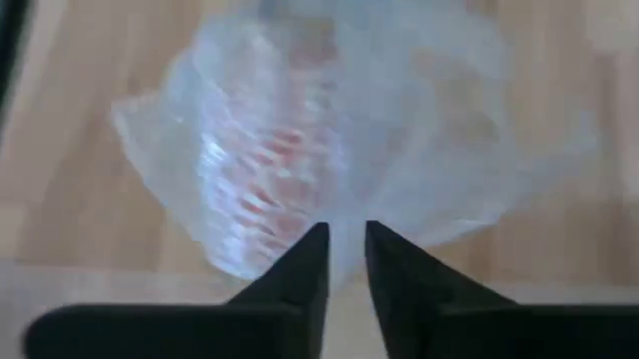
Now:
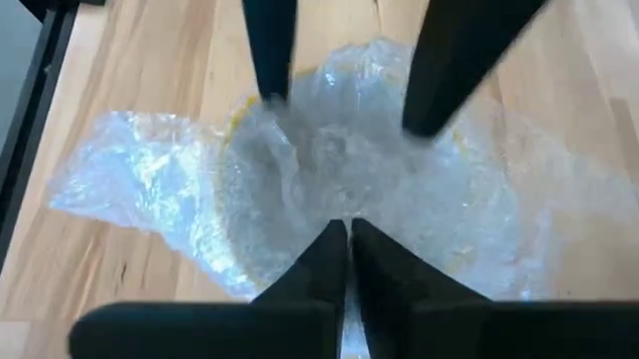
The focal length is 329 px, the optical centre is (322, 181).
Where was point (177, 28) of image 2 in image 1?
out of view
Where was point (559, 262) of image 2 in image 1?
[520, 195]
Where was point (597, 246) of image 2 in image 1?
[554, 184]
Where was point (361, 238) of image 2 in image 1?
on the gripper
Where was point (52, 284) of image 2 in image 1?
[49, 176]
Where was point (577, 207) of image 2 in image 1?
[544, 149]
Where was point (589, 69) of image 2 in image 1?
[576, 22]
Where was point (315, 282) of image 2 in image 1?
on the gripper
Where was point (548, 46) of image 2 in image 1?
out of view
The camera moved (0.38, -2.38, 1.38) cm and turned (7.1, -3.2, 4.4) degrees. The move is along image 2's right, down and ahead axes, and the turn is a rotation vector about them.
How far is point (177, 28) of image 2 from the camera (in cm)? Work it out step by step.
Same point in image 1: out of view, so can't triangulate
Depth ≈ 22.2 cm
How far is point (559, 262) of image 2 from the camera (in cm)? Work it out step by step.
Same point in image 1: (520, 195)
Lens distortion: small
Without the rotation = (520, 195) rotated by (-7.1, 3.2, -4.4) degrees = (550, 221)
Disparity in y = 221 - 262 = -41 px
Pixels from centre = 221 - 181 = 40 px
Depth = (focal length × move down - pixels from centre × move ahead) / disparity = (329 × (-2.38) - 40 × 1.38) / (-41) = (-783.02 - 55.2) / (-41) = -838.22 / (-41) = 20.4 cm
